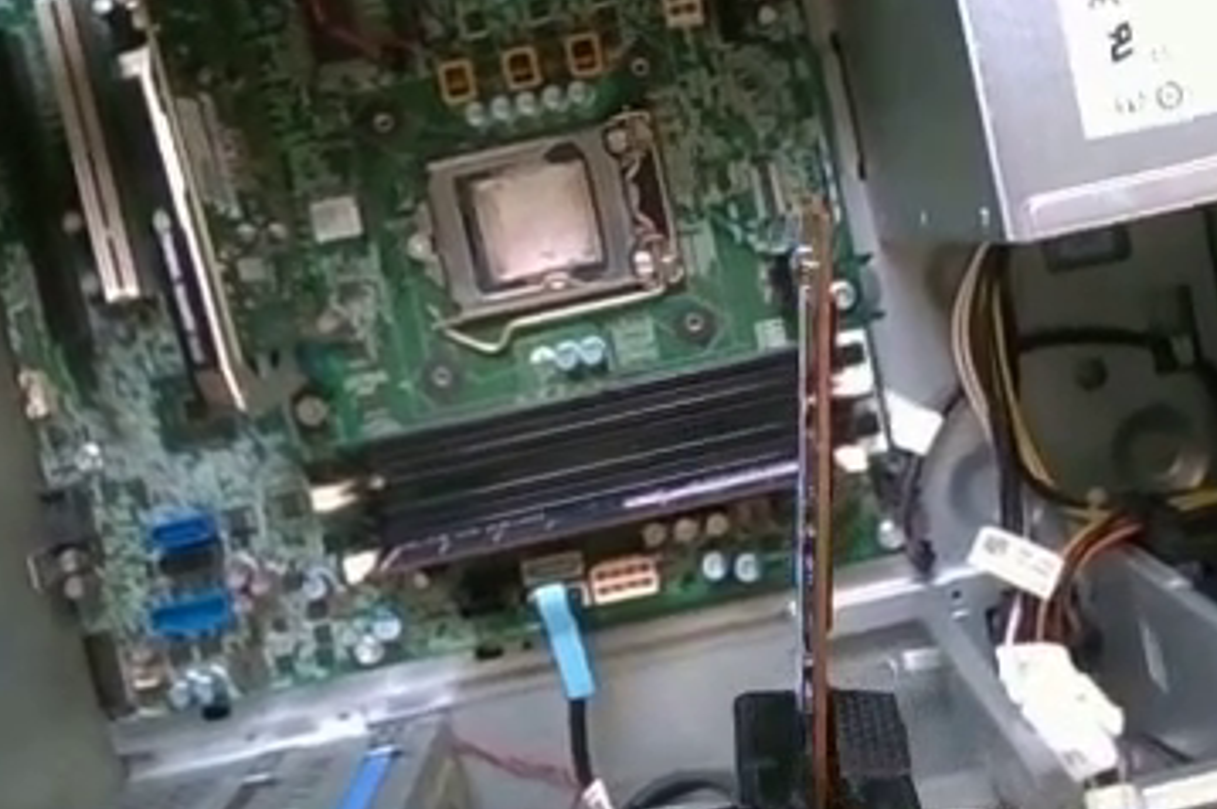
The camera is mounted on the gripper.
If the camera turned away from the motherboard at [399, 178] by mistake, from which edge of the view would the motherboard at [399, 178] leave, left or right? left
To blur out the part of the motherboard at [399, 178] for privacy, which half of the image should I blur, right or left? left
